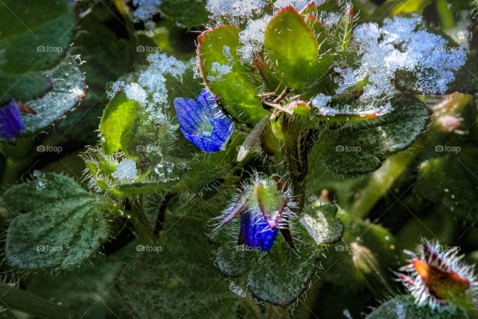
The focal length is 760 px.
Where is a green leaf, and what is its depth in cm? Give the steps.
Pixel: (279, 256)
Opposite edges: (225, 274), (342, 232)
Size in pixels = sqrt((342 - 225)^2 + (274 - 232)^2) = 124 px
Real size ≈ 1.2 cm
Depth = focal length * real size / size in pixels = 760 * 1.2 / 124 = 7.4 cm
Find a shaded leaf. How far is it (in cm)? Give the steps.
Pixel: (371, 138)
Opposite edges: (310, 166), (430, 111)
Size in pixels = sqrt((430 - 310)^2 + (166 - 111)^2) = 132 px
Real size ≈ 1.2 cm
Depth = focal length * real size / size in pixels = 760 * 1.2 / 132 = 6.9 cm
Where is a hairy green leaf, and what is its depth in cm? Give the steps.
Pixel: (54, 223)
Opposite edges: (6, 235), (115, 208)
Size in pixels = sqrt((115 - 6)^2 + (235 - 208)^2) = 112 px
Real size ≈ 1.1 cm
Depth = focal length * real size / size in pixels = 760 * 1.1 / 112 = 7.5 cm
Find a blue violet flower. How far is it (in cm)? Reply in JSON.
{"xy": [262, 213], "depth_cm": 6.6}
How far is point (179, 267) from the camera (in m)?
0.078
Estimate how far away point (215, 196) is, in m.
0.079
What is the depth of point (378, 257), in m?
0.085
